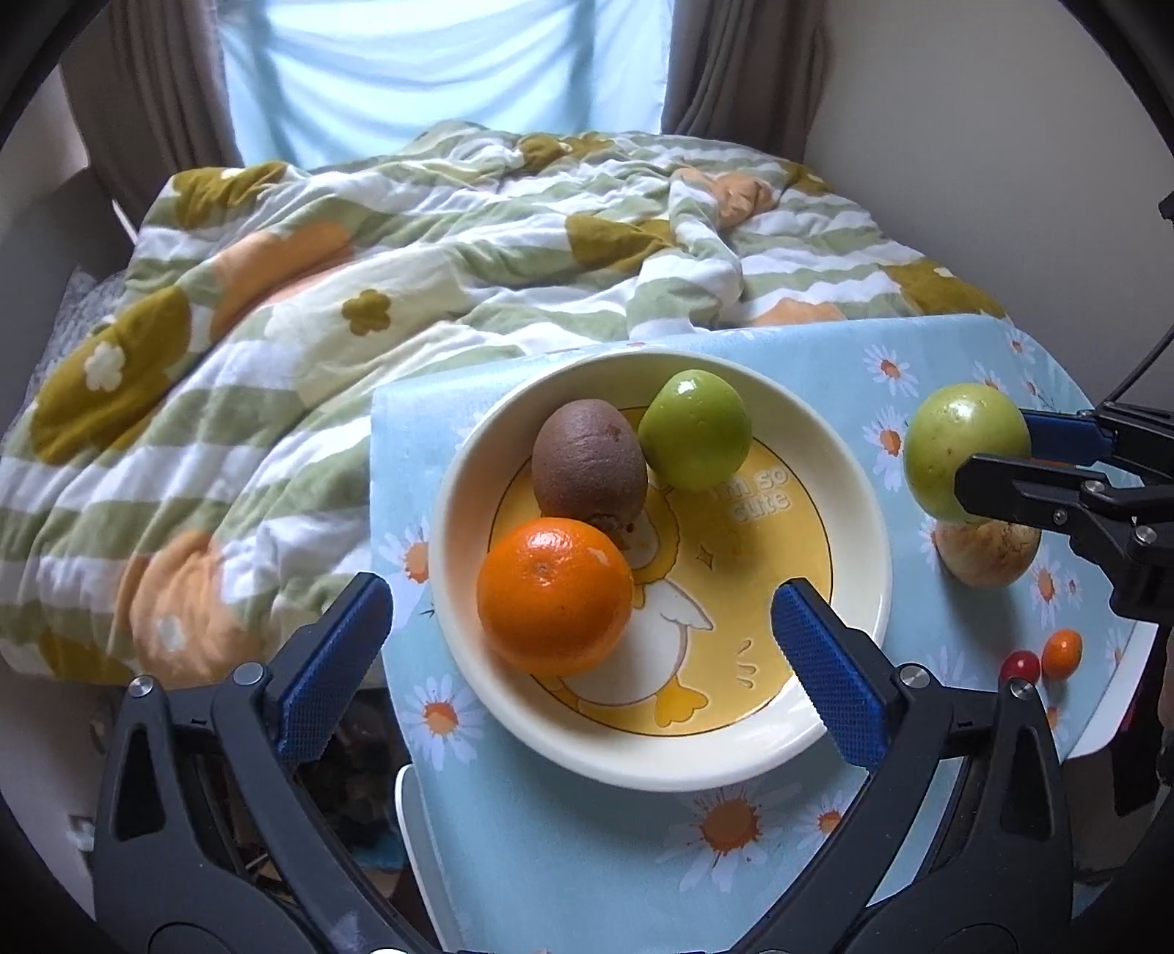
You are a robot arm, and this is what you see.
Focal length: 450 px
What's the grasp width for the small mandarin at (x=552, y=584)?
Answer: I'd say 0.054 metres.
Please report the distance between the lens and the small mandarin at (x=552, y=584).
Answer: 0.141 metres from the camera.
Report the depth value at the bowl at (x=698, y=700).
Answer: That's 0.160 metres.
